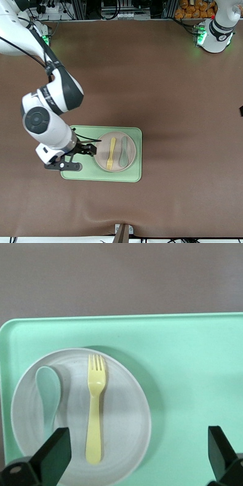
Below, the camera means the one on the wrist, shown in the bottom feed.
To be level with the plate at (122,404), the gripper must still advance 16 centimetres.
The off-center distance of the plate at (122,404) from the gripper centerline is 3 centimetres left.
